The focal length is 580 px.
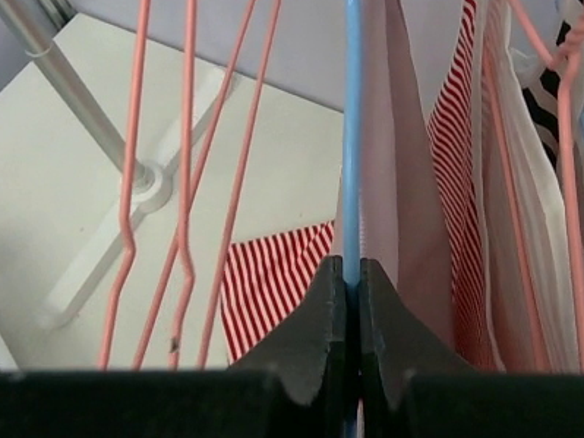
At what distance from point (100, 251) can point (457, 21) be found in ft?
1.483

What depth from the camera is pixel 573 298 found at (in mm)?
234

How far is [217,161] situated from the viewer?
2.359 feet

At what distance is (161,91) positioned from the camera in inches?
30.89

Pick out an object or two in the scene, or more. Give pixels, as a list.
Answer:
- blue wire hanger (354, 57)

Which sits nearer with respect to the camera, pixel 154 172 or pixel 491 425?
pixel 491 425

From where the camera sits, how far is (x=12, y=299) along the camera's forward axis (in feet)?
2.222

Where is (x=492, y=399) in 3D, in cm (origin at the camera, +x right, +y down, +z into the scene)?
(1.1, 1.0, 3.2)

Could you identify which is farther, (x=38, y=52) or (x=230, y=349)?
(x=230, y=349)

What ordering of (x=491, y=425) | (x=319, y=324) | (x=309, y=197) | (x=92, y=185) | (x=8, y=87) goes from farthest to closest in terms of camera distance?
1. (x=8, y=87)
2. (x=92, y=185)
3. (x=309, y=197)
4. (x=319, y=324)
5. (x=491, y=425)

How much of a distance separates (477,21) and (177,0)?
495mm

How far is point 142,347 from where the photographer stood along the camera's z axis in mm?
617

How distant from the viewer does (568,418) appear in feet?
0.100

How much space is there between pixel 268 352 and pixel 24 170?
0.752 metres

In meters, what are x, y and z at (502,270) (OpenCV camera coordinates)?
(0.119, 0.029, 0.315)

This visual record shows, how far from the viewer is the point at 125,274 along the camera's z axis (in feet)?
2.141

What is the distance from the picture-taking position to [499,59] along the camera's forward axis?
0.970 feet

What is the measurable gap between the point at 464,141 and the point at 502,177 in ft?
0.242
